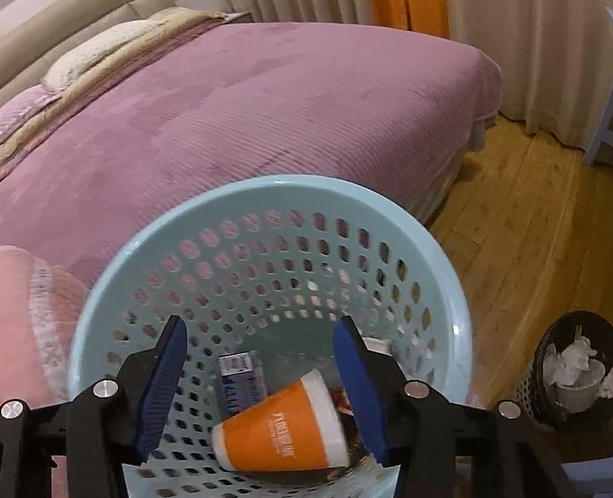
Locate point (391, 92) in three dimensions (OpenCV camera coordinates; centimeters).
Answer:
(19.1, -33.3, 64.7)

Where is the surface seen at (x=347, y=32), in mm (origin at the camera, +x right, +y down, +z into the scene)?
(161, -727, 953)

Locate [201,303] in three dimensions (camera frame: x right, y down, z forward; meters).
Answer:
(-0.105, 0.055, 0.321)

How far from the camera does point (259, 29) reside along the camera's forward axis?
1205mm

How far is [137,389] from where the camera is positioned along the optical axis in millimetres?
75

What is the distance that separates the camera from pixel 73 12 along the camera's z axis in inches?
49.19

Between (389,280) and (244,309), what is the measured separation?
0.580 ft

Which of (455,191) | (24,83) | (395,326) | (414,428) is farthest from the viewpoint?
(24,83)

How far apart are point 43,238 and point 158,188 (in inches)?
13.30

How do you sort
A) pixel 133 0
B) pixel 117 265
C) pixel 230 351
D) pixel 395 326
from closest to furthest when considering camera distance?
1. pixel 117 265
2. pixel 395 326
3. pixel 230 351
4. pixel 133 0

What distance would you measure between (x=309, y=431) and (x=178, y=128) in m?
0.727

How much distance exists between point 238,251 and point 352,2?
5.659 ft

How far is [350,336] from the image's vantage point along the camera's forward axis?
4.32 inches

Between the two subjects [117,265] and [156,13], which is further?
[156,13]

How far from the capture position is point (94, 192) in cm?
65.5

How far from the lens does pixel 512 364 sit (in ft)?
2.340

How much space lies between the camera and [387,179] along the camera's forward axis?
23.79 inches

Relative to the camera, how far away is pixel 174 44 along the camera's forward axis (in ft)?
4.434

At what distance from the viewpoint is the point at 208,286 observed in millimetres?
314

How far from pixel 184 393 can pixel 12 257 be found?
24.8 centimetres

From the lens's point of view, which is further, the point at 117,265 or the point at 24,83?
the point at 24,83

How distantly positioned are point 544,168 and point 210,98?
1.294 m

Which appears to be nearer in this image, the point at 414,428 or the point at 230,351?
the point at 414,428
